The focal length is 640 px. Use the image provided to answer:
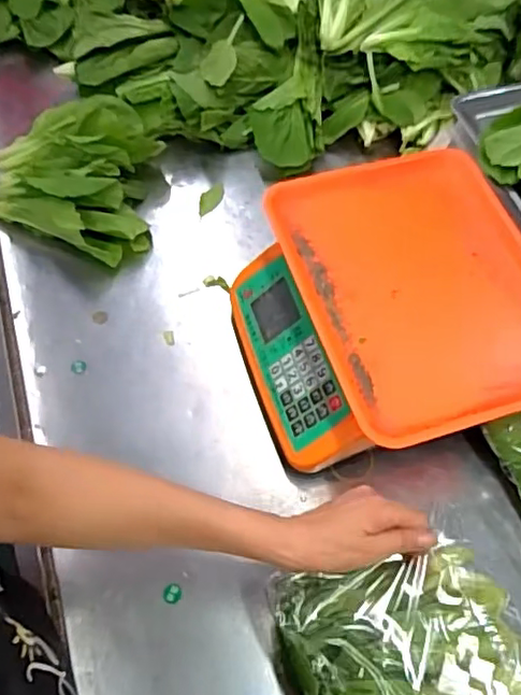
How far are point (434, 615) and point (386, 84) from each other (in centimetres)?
64.4

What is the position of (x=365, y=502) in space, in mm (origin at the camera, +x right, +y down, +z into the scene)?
(85, 125, 510)

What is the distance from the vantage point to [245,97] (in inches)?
33.30

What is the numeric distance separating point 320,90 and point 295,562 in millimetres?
611

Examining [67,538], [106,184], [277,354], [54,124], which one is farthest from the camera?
[54,124]

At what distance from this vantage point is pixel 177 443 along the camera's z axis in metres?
0.653

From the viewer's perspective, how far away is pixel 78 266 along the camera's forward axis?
0.774 metres

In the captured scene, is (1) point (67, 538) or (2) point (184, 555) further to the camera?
(2) point (184, 555)

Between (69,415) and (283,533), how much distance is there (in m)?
0.279

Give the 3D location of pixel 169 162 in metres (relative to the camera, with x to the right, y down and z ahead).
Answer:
(-0.124, -0.250, 0.879)

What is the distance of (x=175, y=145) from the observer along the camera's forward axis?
871mm

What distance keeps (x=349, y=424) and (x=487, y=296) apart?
18.9 cm

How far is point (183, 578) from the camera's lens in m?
0.582

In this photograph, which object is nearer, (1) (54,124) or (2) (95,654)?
(2) (95,654)

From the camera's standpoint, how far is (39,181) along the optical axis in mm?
735

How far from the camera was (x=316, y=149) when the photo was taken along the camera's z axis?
32.86 inches

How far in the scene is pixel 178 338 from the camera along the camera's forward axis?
0.712 m

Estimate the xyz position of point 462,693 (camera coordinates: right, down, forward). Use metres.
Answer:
(0.147, 0.251, 0.455)

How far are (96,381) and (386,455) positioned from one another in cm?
31.5

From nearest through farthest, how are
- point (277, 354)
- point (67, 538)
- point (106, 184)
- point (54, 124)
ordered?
point (67, 538), point (277, 354), point (106, 184), point (54, 124)

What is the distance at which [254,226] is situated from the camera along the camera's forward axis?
79.7 cm

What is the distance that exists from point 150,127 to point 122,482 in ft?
1.756

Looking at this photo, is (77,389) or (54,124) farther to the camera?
(54,124)
